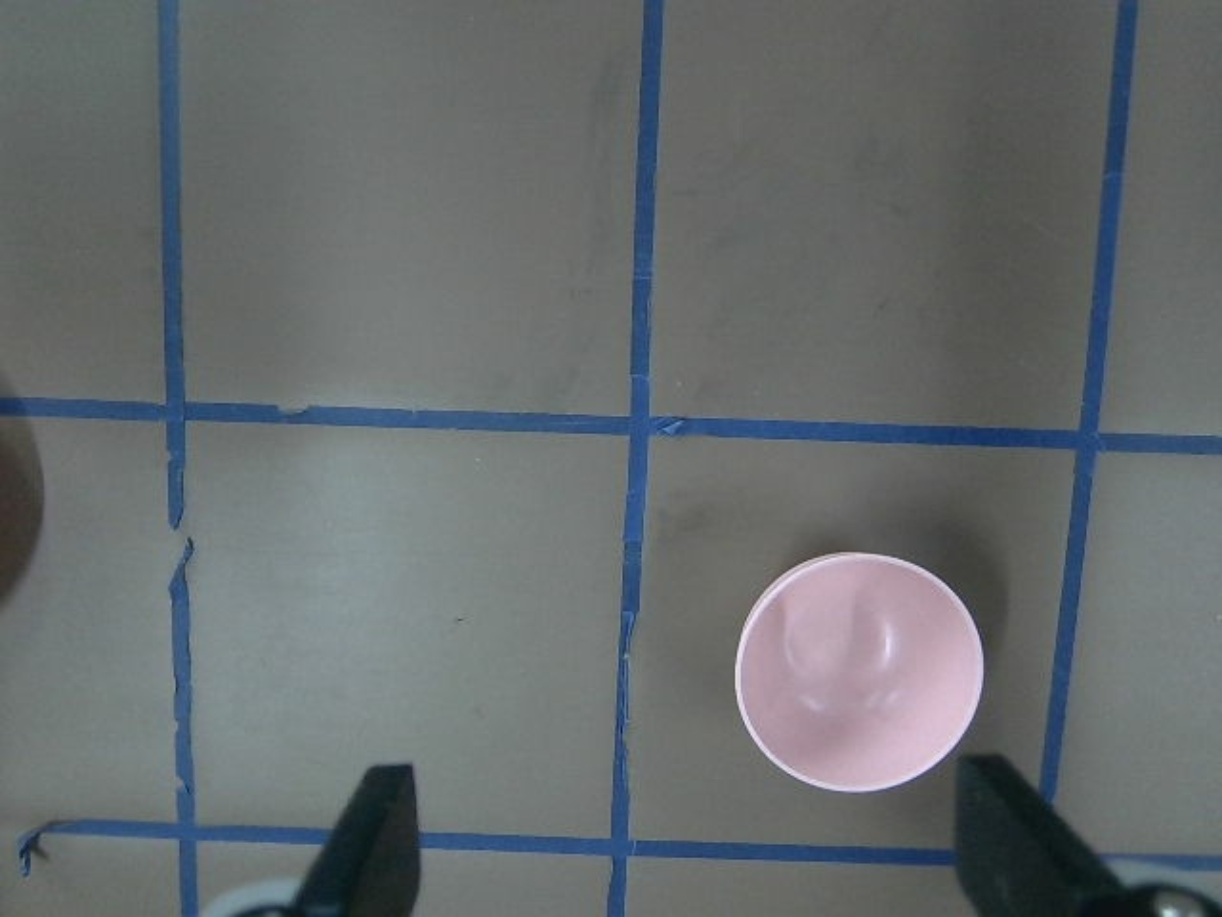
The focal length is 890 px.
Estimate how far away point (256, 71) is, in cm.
44.1
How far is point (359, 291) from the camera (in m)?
0.455
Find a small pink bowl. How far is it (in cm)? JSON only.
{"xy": [860, 669], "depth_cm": 47.8}
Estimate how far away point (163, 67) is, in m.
0.441
